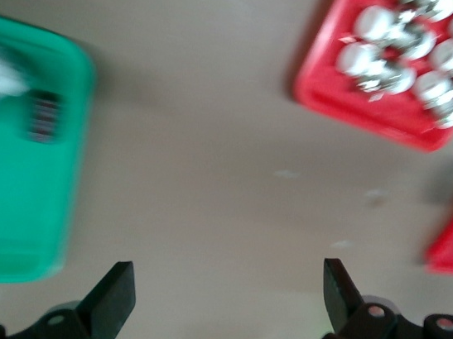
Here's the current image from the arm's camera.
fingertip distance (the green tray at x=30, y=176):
35 centimeters
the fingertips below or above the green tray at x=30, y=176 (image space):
below
